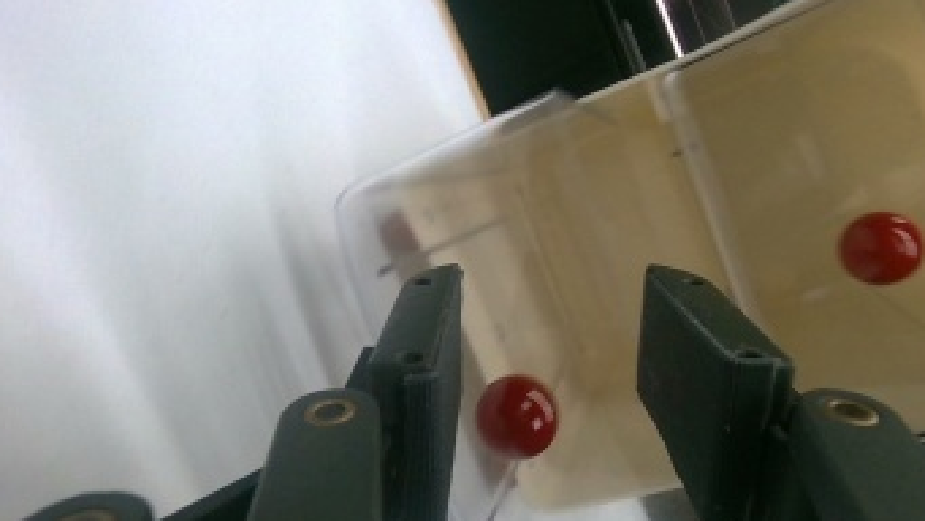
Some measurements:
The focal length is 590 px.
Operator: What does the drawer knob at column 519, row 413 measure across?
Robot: Around 1.7 cm.
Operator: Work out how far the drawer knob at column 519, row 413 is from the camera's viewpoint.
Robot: Around 11.8 cm.
